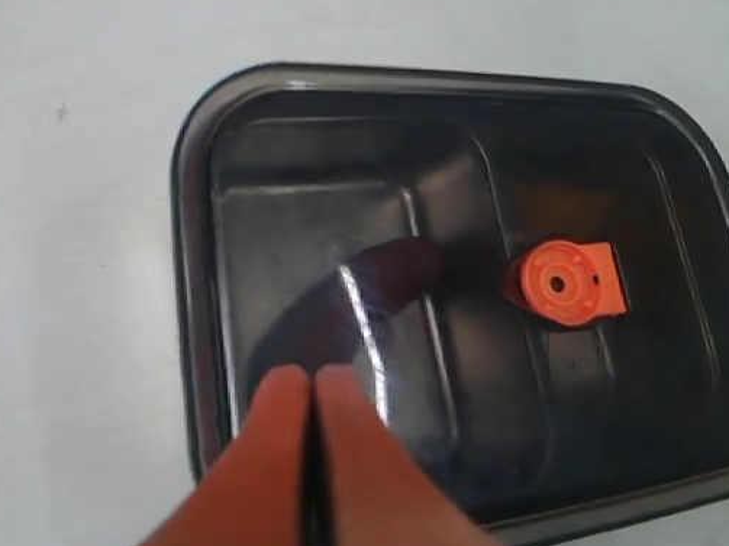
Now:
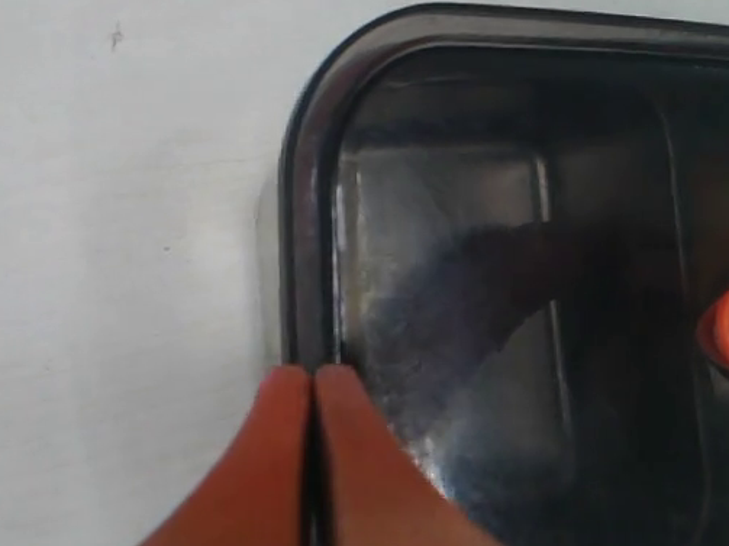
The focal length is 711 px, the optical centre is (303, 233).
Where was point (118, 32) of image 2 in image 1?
[63, 109]
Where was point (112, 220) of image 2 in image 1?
[61, 246]
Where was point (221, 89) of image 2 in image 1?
[145, 146]
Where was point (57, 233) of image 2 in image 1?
[17, 257]
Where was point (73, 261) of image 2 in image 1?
[30, 277]
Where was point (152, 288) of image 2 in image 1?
[94, 297]
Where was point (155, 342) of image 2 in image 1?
[97, 339]
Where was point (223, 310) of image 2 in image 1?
[153, 313]
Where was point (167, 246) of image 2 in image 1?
[105, 265]
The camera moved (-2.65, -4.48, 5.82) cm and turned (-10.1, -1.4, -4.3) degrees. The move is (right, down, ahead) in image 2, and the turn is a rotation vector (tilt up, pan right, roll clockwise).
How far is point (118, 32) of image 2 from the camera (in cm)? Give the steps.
Same point in image 1: (63, 109)
Lens distortion: small
Corrected for the turn = (63, 109) rotated by (10.1, 1.4, 4.3) degrees = (86, -42)
Parallax in y = -42 - 32 = -74 px
Pixels from centre = -42 - 233 = -275 px
Depth = (focal length · move down - pixels from centre · move ahead) / parallax = (711 · (-4.48) - (-275) · 5.82) / (-74) = (-3185.28 - (-1600.5)) / (-74) = -1584.78 / (-74) = 21.4 cm
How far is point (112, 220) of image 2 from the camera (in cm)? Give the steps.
Same point in image 1: (61, 246)
Lens distortion: small
Corrected for the turn = (61, 246) rotated by (10.1, 1.4, 4.3) degrees = (81, 102)
Parallax in y = 102 - 220 = -118 px
Pixels from centre = 102 - 233 = -131 px
Depth = (focal length · move down - pixels from centre · move ahead) / parallax = (711 · (-4.48) - (-131) · 5.82) / (-118) = (-3185.28 - (-762.42)) / (-118) = -2422.86 / (-118) = 20.5 cm
